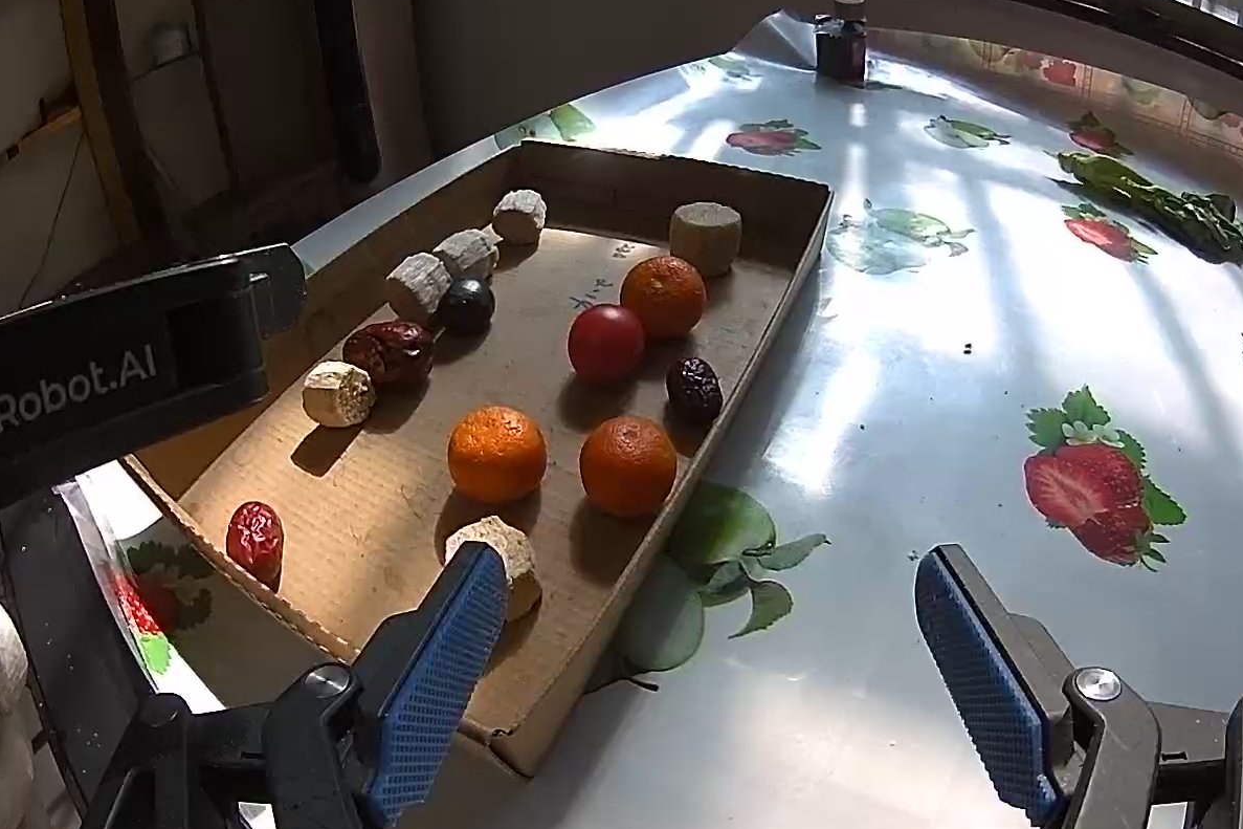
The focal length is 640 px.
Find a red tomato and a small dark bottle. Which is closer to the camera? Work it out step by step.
Red tomato: at (604, 341), depth ≈ 23.9 cm
Small dark bottle: at (837, 28), depth ≈ 62.4 cm
Depths: 23.9 < 62.4
Closer to the camera: red tomato
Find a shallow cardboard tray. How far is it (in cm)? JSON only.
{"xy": [365, 502], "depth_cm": 20.4}
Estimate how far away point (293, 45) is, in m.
1.427
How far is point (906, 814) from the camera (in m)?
0.132
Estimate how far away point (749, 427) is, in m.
0.242
